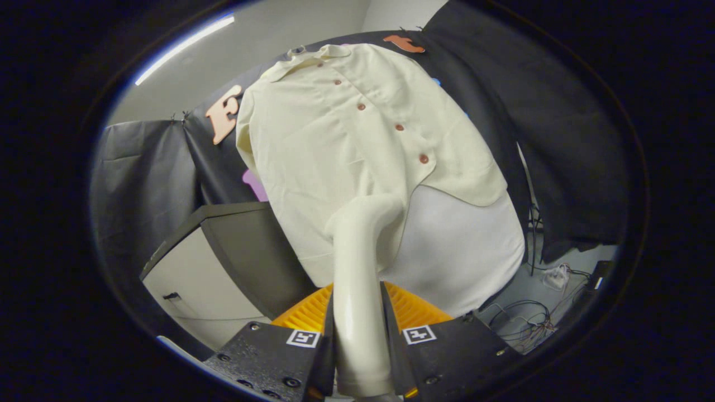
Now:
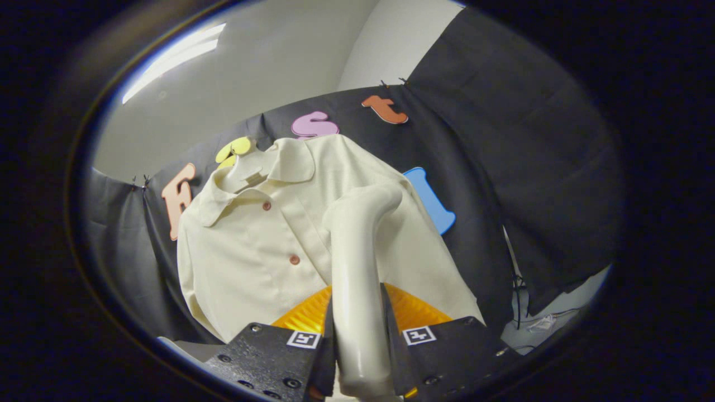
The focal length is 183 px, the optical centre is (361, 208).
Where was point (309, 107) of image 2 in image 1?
[337, 41]
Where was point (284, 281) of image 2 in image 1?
[327, 97]
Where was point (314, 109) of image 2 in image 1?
[342, 42]
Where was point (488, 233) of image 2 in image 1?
[499, 140]
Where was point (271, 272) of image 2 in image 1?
[318, 95]
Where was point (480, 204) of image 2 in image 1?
[490, 115]
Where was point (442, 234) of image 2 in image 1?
hidden
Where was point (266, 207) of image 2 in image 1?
[318, 70]
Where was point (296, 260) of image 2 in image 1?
[336, 87]
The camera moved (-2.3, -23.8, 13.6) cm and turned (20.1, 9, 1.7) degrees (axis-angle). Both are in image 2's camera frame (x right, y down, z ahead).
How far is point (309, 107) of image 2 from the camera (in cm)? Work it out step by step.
Same point in image 1: (337, 41)
Lens distortion: too large to triangulate
Depth by eye ≈ 79.2 cm
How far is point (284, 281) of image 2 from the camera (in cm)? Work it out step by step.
Same point in image 1: (327, 97)
Lens distortion: too large to triangulate
Depth by eye ≈ 20.3 cm
